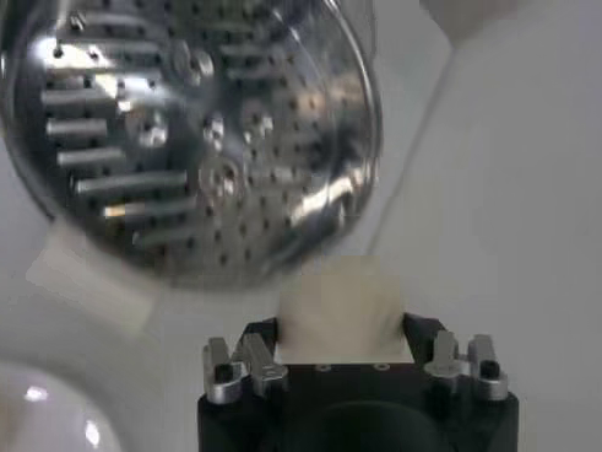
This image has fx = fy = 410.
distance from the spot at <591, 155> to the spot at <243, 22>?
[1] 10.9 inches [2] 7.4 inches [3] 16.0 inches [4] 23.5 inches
3
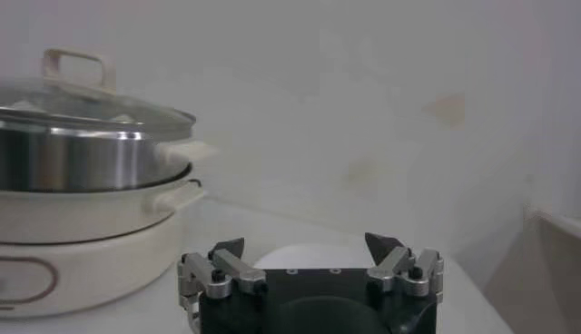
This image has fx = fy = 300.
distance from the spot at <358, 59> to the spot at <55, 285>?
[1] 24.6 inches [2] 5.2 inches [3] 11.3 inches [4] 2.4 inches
1
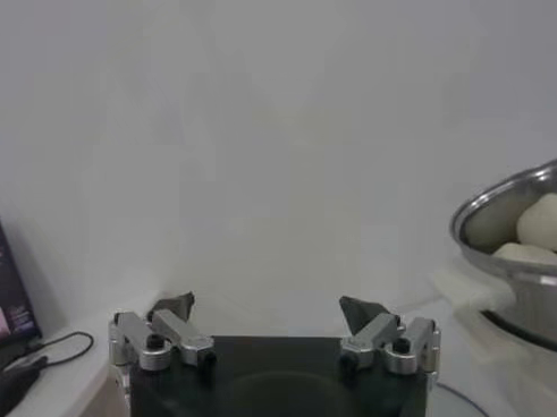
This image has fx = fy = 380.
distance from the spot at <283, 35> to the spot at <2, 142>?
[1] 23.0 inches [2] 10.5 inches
1
